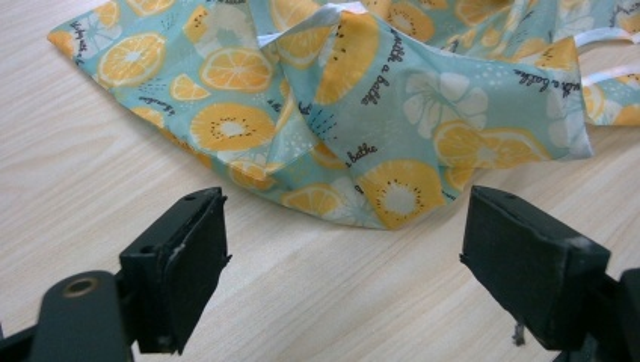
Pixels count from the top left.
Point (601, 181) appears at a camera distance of 17.9cm.
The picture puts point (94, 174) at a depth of 20.2cm.
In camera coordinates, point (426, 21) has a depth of 24.1cm.
